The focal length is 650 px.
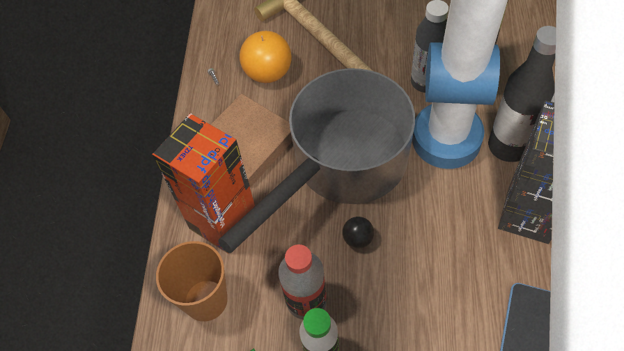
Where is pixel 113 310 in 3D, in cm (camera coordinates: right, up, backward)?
(-53.2, -36.4, -173.9)

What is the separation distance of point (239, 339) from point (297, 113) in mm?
317

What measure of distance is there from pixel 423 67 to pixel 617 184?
2.464 ft

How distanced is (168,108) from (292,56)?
1.101 metres

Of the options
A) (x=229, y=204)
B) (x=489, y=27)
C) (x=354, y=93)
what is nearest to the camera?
(x=489, y=27)

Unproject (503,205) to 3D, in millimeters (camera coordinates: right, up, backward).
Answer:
(266, -42, -900)

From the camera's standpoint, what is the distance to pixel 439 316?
32.52 inches

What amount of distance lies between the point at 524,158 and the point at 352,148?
0.873 ft

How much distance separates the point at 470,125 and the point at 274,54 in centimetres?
30.9

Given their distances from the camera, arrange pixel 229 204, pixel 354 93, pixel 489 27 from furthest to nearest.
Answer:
pixel 354 93, pixel 229 204, pixel 489 27

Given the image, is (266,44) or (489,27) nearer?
(489,27)

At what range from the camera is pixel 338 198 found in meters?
0.907

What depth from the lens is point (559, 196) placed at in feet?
0.825

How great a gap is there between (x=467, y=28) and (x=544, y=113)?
13.2 cm

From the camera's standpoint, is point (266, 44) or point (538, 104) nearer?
point (538, 104)

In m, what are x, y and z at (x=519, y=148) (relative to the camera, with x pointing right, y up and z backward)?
(0.289, 0.037, -0.905)

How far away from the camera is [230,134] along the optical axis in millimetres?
956

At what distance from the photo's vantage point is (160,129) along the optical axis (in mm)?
2035

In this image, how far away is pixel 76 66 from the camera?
218.9 cm

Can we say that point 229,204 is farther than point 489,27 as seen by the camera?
Yes

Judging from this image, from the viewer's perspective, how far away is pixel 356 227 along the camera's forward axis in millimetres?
849

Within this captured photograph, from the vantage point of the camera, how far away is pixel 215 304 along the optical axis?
0.794 metres

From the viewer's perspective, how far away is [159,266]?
0.777 metres
